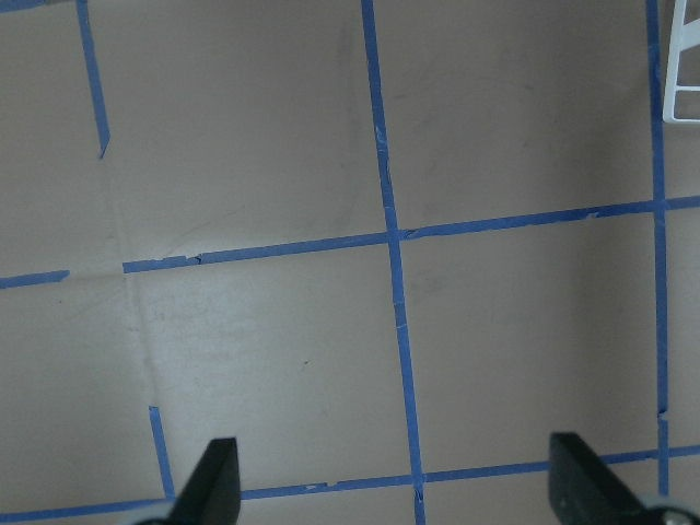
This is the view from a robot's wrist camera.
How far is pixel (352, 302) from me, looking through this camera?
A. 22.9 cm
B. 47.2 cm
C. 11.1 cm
B
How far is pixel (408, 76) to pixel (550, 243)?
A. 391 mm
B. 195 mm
B
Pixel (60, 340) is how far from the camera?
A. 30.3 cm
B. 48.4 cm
B
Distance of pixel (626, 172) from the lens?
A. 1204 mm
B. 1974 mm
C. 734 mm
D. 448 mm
D
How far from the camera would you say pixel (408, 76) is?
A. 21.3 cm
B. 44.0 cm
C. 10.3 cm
B
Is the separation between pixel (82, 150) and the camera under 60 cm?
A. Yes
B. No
A
